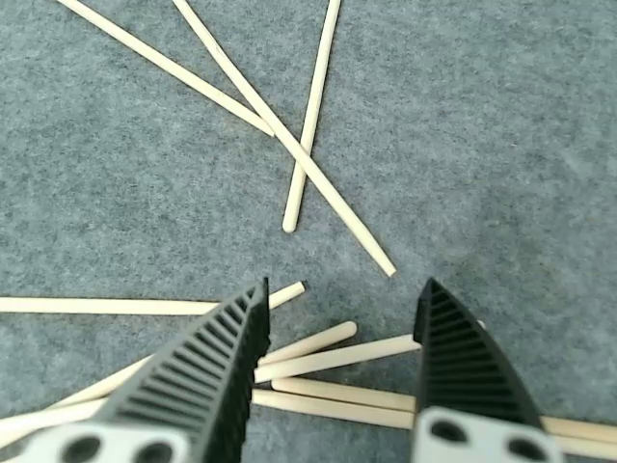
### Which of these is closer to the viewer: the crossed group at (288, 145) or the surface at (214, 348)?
the surface at (214, 348)

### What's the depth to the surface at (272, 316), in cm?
16.9cm

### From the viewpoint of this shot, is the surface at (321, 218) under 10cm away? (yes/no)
no

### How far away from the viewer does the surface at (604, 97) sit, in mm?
209mm

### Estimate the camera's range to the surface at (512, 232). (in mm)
184mm

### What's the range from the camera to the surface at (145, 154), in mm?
191mm

